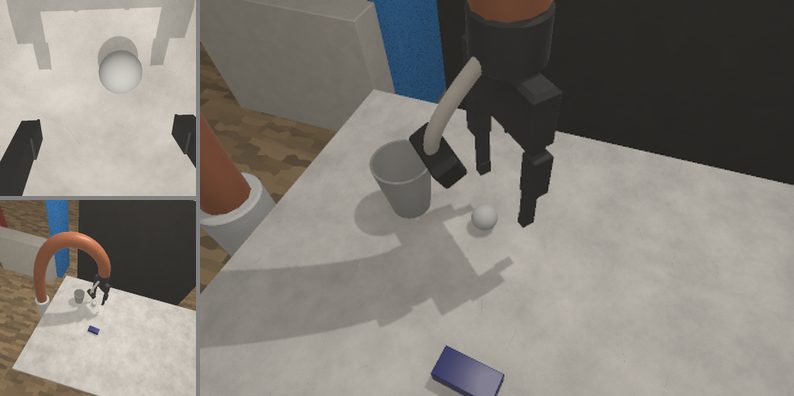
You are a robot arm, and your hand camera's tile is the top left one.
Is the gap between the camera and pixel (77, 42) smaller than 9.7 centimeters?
No
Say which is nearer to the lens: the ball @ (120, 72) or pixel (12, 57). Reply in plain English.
For the ball @ (120, 72) versus pixel (12, 57), closer to the camera is the ball @ (120, 72).
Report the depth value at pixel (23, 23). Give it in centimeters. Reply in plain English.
From the viewpoint of this photo, pixel (23, 23) is 16.1 centimeters away.
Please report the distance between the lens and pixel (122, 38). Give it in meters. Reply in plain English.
The depth of pixel (122, 38) is 0.170 meters.
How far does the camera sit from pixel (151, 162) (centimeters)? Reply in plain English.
Pixel (151, 162) lies at roughly 23.0 centimeters from the camera.
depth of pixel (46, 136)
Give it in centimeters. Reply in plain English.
Pixel (46, 136) appears at a camera distance of 20.8 centimeters.
